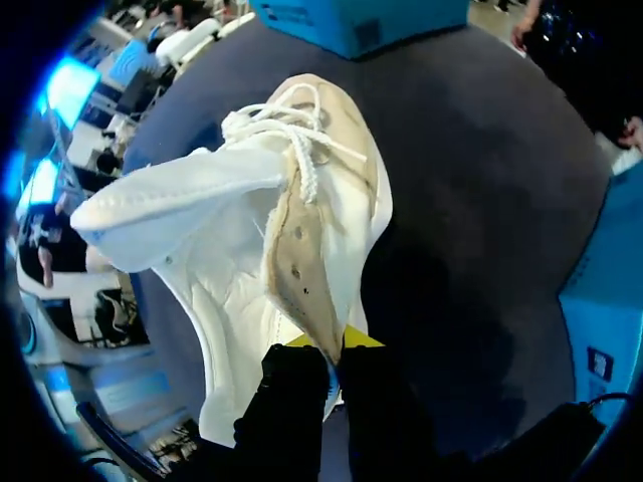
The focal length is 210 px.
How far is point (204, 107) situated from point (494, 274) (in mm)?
536

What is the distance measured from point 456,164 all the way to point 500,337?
18.8 centimetres

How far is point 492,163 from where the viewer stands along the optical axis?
16.8 centimetres

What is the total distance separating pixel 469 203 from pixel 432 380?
0.603 feet

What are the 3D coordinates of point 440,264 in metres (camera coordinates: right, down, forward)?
(0.098, 0.017, 0.180)

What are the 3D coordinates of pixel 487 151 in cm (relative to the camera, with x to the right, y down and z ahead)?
(16.7, -10.5, 17.0)

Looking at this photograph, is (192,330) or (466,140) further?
(192,330)

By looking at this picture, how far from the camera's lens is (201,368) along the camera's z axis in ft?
0.813

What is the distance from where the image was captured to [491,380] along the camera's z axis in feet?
0.494

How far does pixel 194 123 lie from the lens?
29.6cm

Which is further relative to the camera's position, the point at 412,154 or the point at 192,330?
the point at 192,330

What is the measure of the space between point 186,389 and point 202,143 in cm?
45.8

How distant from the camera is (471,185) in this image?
0.175m

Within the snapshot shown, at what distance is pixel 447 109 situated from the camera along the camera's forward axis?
0.184 meters

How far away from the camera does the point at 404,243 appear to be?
0.190 metres

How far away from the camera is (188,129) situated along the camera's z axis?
0.300 m

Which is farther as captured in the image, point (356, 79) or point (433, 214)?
point (356, 79)

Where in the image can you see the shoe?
[252,231]
